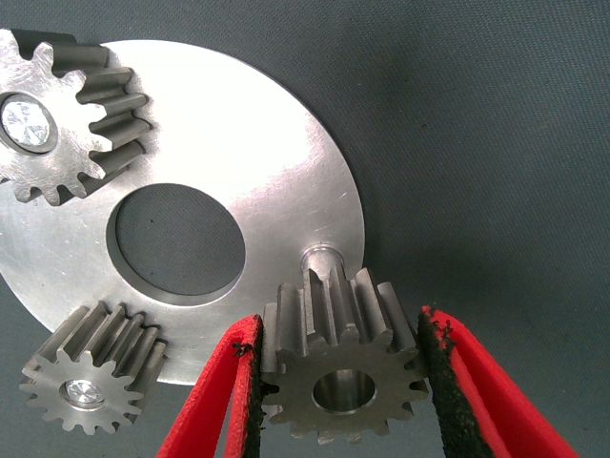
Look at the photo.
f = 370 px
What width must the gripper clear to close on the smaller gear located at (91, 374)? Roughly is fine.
0.04 m
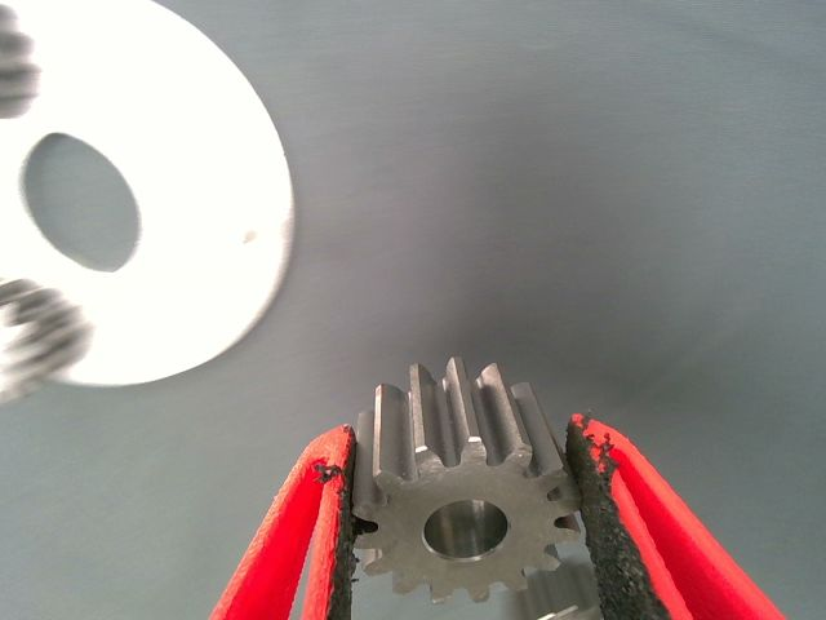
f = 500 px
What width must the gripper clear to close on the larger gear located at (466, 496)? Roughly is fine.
0.04 m
